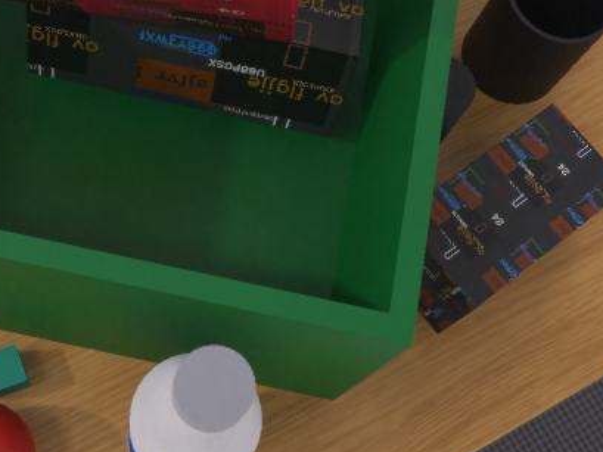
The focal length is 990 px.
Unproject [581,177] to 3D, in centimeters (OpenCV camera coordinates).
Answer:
(16.2, -2.8, 59.4)

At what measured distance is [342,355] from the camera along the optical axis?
48.1 cm

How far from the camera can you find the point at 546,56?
62.0 centimetres

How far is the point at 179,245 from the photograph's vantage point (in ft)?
1.994

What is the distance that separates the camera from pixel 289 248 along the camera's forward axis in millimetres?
620

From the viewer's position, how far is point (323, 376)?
53.5cm

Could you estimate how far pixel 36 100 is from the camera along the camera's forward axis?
621mm

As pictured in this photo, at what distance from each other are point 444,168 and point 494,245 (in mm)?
101

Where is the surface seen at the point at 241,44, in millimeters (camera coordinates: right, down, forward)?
(-35, -104, 569)

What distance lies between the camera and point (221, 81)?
595 millimetres

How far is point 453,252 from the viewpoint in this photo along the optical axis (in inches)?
22.25

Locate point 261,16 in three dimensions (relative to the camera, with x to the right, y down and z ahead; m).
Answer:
(-0.020, -0.104, 0.492)

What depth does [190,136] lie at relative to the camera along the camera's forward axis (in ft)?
2.073
